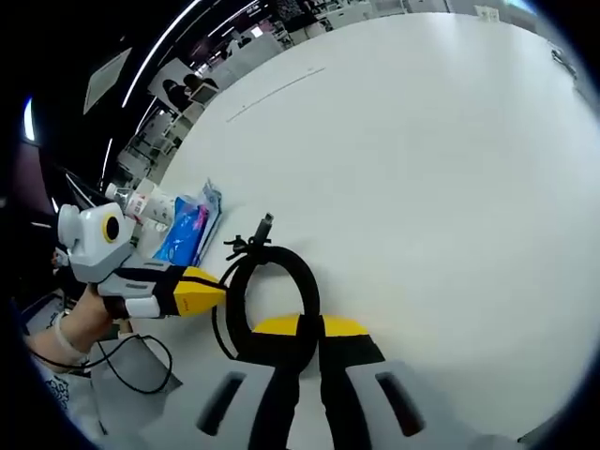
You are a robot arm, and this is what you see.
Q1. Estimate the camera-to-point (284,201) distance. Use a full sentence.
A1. The camera is separated from point (284,201) by 19.1 centimetres.

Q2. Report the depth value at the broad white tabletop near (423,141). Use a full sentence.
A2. The broad white tabletop near (423,141) appears at a camera distance of 14.0 centimetres.

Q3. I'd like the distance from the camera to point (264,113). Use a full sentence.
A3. The range from the camera to point (264,113) is 32.1 centimetres.

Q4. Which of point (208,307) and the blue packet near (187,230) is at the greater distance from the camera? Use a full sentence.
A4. Of point (208,307) and the blue packet near (187,230), the one sitting further away is the blue packet near (187,230).

